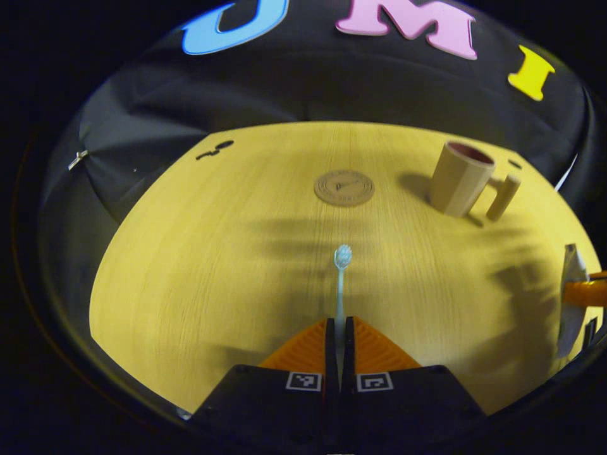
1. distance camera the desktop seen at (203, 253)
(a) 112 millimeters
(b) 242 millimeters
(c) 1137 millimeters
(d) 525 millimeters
(b) 242 millimeters
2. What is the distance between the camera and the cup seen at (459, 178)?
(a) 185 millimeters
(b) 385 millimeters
(a) 185 millimeters
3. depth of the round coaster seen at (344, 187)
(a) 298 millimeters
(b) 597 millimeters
(a) 298 millimeters
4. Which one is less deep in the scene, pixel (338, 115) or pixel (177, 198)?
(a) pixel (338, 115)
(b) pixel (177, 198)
(b) pixel (177, 198)
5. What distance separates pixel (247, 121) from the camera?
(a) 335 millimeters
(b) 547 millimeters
(b) 547 millimeters
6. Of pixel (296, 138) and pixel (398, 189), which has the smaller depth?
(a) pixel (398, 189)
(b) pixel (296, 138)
(a) pixel (398, 189)
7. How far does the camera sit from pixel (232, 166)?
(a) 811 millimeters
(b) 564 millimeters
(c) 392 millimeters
(c) 392 millimeters
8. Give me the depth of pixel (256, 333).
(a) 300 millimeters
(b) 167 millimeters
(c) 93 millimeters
(b) 167 millimeters
